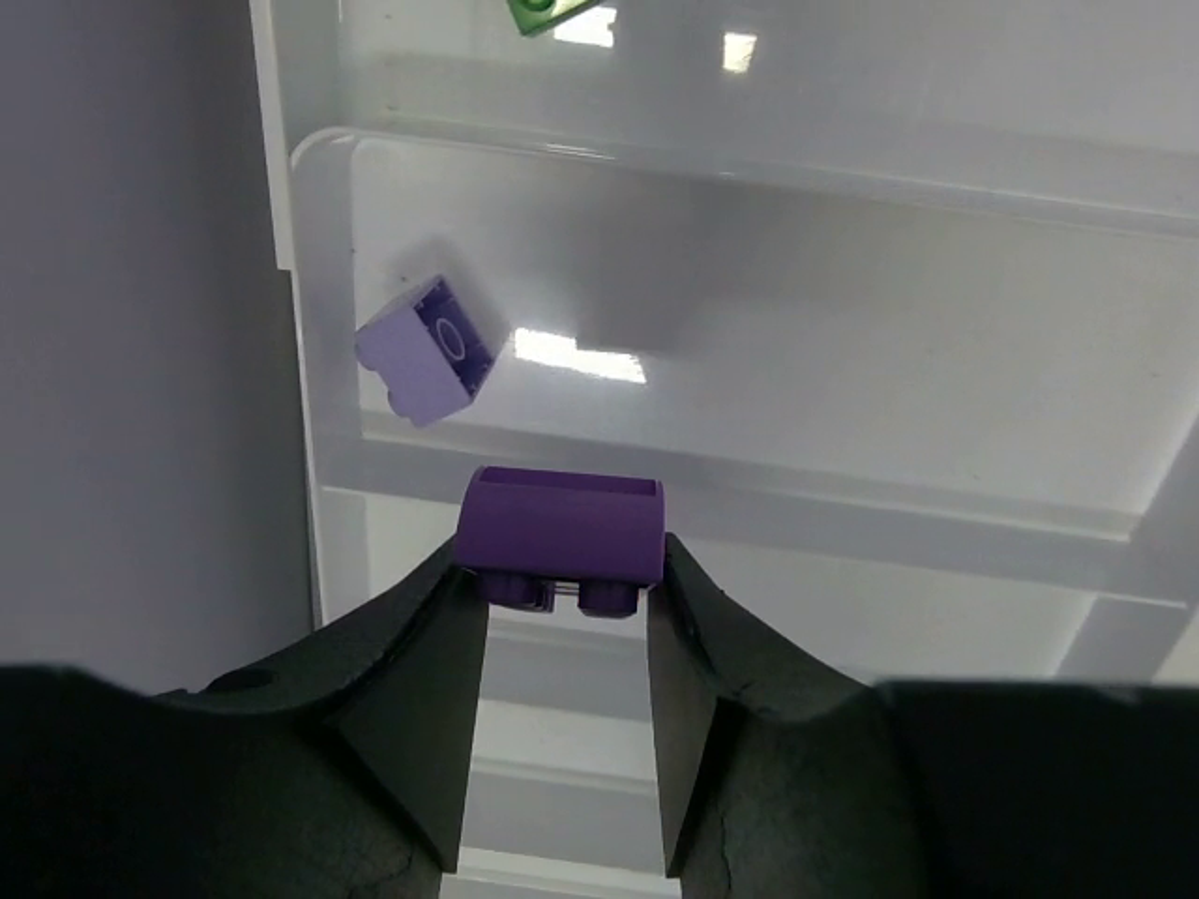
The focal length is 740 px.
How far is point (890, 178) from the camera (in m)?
0.196
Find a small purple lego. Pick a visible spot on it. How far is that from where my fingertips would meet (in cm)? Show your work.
Where the fingertips would meet: at (567, 541), depth ~ 14.9 cm
Small purple lego: at (534, 529), depth ~ 10.2 cm
Forward = object depth - fingertip depth = 10.2 - 14.9 = -4.7 cm
Right of the fingertips ~ -0.3 cm
Down from the fingertips ~ -0.7 cm
Straight-line distance = sqrt(forward**2 + right**2 + down**2) = sqrt((-4.7)**2 + (-0.3)**2 + (-0.7)**2) = 4.8 cm
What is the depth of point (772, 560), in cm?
25.7
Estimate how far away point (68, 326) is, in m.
0.171
